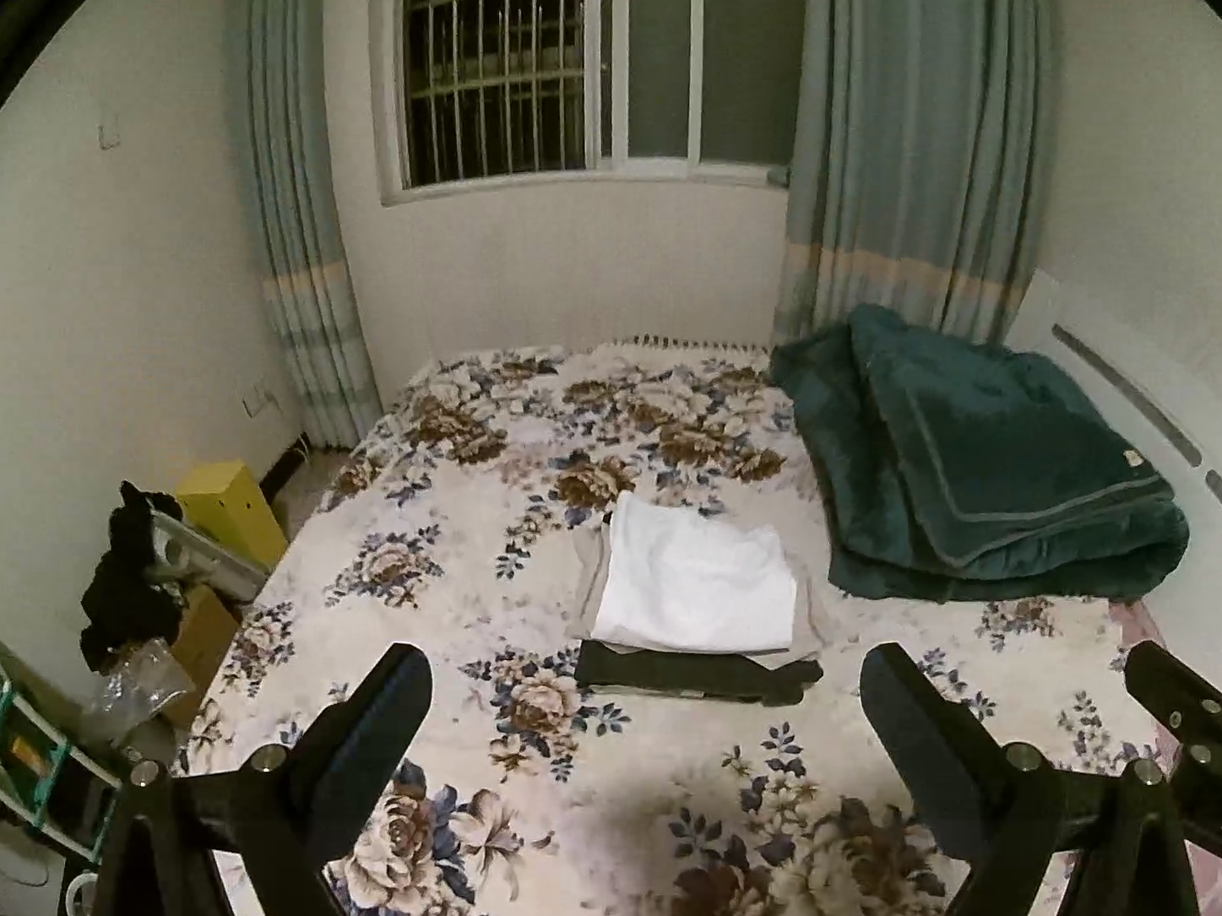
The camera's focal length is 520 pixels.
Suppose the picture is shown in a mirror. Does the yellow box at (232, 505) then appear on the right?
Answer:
yes
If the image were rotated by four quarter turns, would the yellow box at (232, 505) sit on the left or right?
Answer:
left
